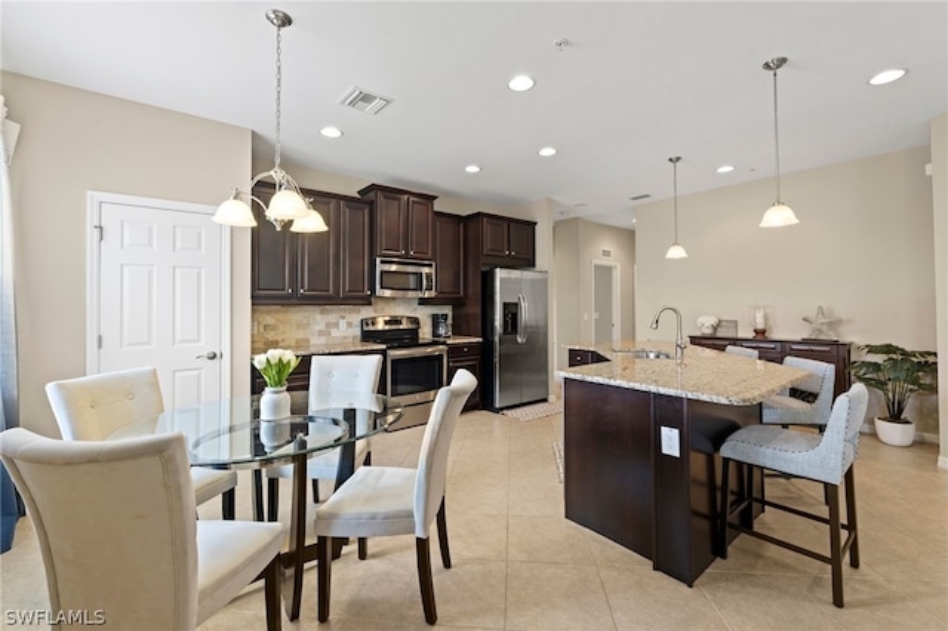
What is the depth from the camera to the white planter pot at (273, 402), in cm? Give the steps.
Edge pixels: (275, 387), (275, 420)
Actual size across the line of sight ~ 15.8 cm
Apparent size = 420 - 387 = 33 px
Focal length ~ 410 px
Depth = focal length * actual size / apparent size = 410 * 15.8 / 33 = 196.3 cm
